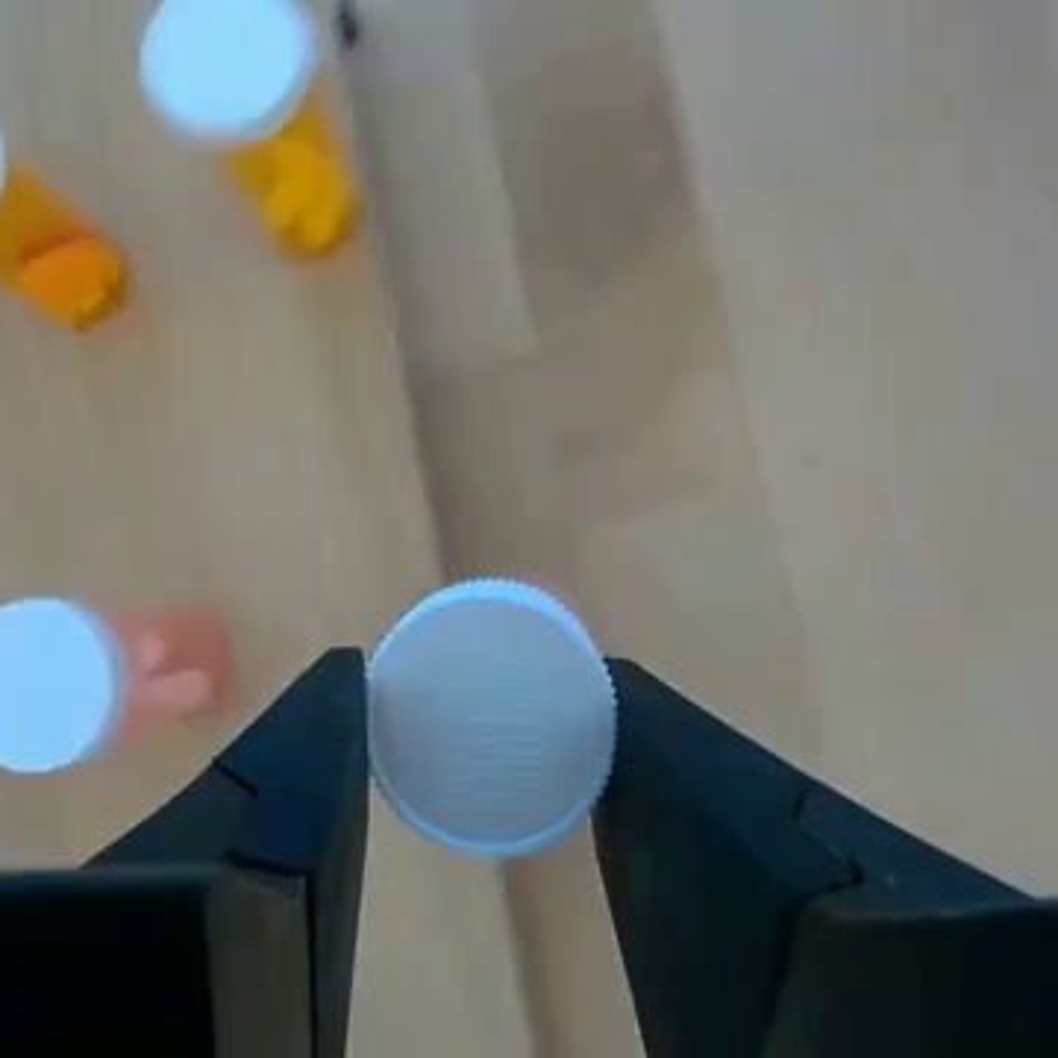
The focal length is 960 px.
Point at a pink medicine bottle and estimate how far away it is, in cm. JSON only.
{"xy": [486, 715], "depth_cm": 10.0}
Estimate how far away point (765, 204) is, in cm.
25.0
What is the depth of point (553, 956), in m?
0.238
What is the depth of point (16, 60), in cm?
22.4
